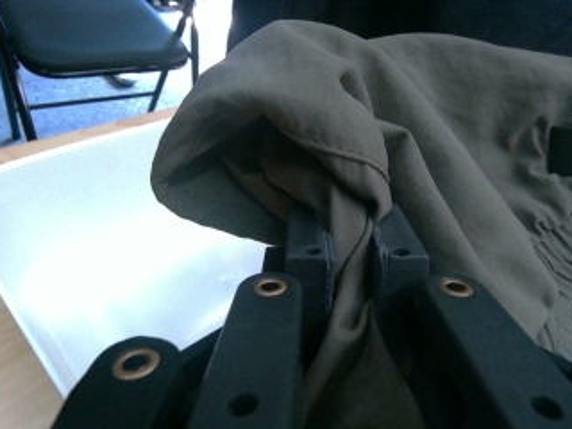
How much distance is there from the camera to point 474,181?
0.112 meters

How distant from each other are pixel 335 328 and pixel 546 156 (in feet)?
0.525

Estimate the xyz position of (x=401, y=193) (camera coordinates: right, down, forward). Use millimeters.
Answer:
(30, -5, 101)

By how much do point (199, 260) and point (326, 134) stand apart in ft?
0.899

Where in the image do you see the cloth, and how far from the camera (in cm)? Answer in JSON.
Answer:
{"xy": [424, 134], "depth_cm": 11.2}

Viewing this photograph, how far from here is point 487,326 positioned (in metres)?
0.060

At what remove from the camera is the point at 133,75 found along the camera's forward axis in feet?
5.036

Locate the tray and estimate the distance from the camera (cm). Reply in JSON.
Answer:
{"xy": [104, 242], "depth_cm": 32.5}

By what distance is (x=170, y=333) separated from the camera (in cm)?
29.0

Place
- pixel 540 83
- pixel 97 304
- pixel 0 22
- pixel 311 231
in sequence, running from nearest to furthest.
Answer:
pixel 311 231
pixel 540 83
pixel 97 304
pixel 0 22

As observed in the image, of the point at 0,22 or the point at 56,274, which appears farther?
the point at 0,22

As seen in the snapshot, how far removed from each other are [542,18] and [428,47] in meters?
1.082

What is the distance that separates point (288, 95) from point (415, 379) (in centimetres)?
6.5

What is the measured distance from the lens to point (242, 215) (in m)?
0.112

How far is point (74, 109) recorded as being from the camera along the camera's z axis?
1.378 meters

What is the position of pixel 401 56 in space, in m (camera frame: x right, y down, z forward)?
(0.051, -0.071, 0.170)

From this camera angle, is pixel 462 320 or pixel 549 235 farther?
pixel 549 235

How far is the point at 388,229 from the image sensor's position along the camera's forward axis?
8.5cm

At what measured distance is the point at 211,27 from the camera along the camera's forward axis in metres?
1.619
